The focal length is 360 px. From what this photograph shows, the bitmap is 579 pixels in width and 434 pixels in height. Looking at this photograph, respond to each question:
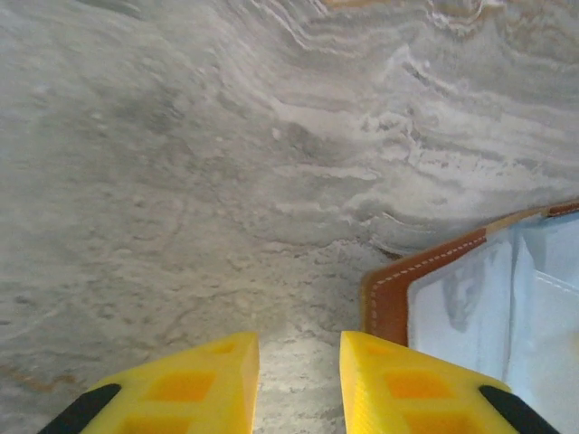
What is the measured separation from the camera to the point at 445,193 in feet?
0.396

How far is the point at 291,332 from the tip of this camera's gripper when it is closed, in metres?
0.014

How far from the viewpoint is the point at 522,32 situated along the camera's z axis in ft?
0.394

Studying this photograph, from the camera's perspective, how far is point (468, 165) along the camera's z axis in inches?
4.82

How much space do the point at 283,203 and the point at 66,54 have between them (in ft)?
0.192

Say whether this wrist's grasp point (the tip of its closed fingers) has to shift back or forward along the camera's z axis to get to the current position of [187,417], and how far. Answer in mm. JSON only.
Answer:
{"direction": "back", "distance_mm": 37}

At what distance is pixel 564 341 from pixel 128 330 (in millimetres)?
170

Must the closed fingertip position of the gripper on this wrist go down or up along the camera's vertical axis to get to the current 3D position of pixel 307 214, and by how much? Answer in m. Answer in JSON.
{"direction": "up", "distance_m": 0.036}

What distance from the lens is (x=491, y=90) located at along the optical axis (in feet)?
0.393

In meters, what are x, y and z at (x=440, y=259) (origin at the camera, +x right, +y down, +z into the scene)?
(0.045, 0.013, 0.109)

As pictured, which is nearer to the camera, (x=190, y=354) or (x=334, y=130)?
(x=190, y=354)

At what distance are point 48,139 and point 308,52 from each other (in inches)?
2.51

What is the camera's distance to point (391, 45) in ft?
0.331

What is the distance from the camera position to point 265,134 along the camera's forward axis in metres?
0.091

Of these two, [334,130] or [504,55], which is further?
[504,55]

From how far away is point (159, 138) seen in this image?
8.1 centimetres

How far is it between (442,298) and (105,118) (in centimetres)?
10.5

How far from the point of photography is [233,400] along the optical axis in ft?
0.205

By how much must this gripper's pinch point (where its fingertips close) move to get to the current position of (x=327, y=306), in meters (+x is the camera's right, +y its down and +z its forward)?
(0.009, -0.008, 0.017)

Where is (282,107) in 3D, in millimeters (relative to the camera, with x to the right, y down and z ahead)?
(-3, -29, 92)

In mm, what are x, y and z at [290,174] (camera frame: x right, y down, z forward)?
(-1, -12, 96)

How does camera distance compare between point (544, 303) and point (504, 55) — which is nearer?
point (504, 55)

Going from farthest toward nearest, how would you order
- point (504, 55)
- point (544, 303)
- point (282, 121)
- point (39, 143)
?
point (544, 303) > point (504, 55) > point (282, 121) > point (39, 143)

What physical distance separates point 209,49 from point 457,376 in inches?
3.40

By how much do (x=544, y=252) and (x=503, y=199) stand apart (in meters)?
0.026

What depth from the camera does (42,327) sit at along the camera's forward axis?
79 millimetres

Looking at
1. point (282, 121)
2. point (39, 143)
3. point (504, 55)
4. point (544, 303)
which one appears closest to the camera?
point (39, 143)
